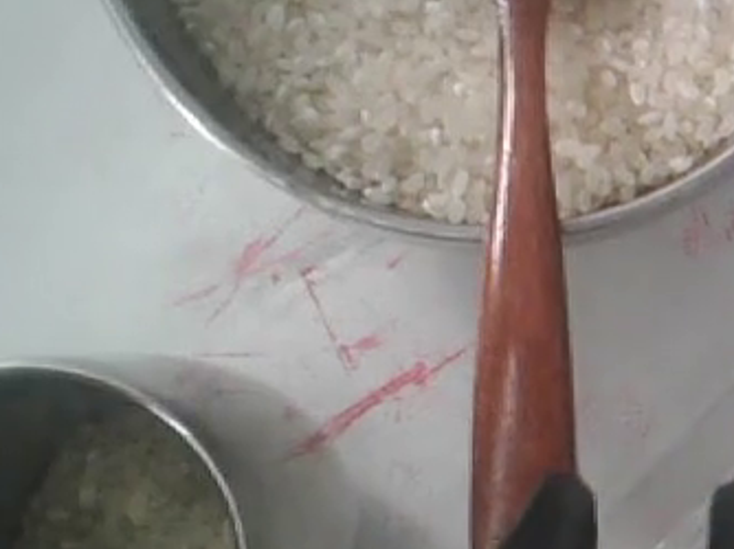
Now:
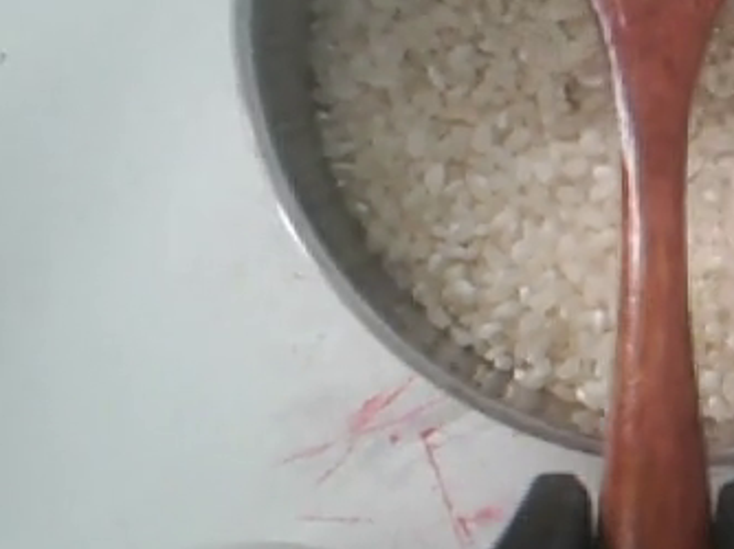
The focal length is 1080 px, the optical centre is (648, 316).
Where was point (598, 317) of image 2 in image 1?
[435, 134]
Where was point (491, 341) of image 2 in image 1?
[340, 162]
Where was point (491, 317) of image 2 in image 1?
[337, 140]
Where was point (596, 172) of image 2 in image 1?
[428, 7]
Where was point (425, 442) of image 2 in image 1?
[305, 279]
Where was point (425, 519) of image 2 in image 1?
[310, 349]
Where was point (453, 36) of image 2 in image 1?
out of view
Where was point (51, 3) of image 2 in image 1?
out of view
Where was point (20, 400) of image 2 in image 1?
out of view
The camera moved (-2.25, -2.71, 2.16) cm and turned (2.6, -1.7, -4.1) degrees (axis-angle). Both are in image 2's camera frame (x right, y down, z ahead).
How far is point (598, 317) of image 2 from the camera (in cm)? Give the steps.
Match in image 1: (435, 134)
Lens distortion: small
Without the rotation = (435, 134) rotated by (-2.6, 1.7, 4.1) degrees = (481, 171)
Parallax in y = 171 − 317 = -146 px
Pixels from centre = 171 − 316 = -145 px
Depth = (focal length × move down − pixels from centre × move ahead) / parallax = (1080 × (-2.71) − (-145) × 2.16) / (-146) = (-2926.8 − (-313.2)) / (-146) = -2613.6 / (-146) = 17.9 cm
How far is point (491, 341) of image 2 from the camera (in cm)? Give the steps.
Match in image 1: (340, 162)
Lens distortion: small
Without the rotation = (340, 162) rotated by (-2.6, 1.7, 4.1) degrees = (386, 193)
Parallax in y = 193 − 341 = -148 px
Pixels from centre = 193 − 316 = -123 px
Depth = (focal length × move down − pixels from centre × move ahead) / parallax = (1080 × (-2.71) − (-123) × 2.16) / (-148) = (-2926.8 − (-265.68)) / (-148) = -2661.12 / (-148) = 18.0 cm
